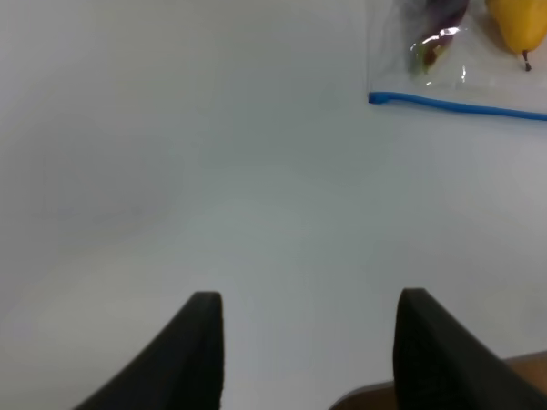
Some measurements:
Along the line the hand is pointing, how far ahead of the fingertips does the blue strip @ x=375, y=96 lie?
Answer: approx. 0.338 m
Is the gripper's aim off the blue strip @ x=375, y=96 by no more than 0.033 m?
Answer: no
